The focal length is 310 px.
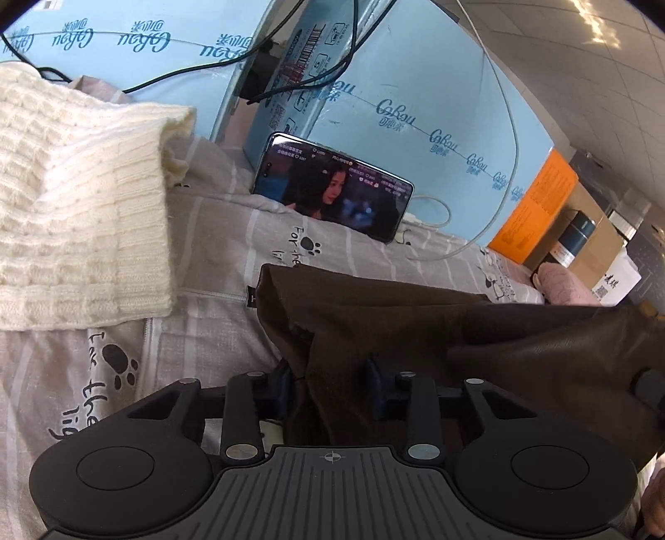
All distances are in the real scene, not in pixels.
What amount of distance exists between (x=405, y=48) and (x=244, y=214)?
0.736 feet

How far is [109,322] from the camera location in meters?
0.115

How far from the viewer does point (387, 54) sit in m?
0.231

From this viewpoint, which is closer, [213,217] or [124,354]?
[124,354]

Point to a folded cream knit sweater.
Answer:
(71, 207)

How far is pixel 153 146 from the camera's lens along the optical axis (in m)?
0.125

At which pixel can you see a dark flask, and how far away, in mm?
(573, 236), 583 mm

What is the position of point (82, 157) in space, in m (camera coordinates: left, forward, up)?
(0.145, 0.122, 0.074)

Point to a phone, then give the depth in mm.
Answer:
(332, 193), 294 mm

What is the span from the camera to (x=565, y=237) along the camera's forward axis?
605 millimetres

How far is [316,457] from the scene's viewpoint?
6.1 cm

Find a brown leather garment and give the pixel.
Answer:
(436, 328)

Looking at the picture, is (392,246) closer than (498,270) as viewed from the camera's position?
Yes

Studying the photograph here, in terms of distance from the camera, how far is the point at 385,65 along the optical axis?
0.240 metres

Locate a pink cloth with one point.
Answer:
(565, 283)

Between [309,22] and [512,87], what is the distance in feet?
0.924

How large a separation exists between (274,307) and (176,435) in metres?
0.094

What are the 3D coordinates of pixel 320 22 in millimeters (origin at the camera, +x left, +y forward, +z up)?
(16, 250, 291)

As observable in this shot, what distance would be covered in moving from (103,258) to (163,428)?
0.311ft

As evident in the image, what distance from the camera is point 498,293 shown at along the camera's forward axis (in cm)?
36.9

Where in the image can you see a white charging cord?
(486, 228)

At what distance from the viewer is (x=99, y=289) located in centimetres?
10.9

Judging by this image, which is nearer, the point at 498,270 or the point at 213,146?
the point at 213,146
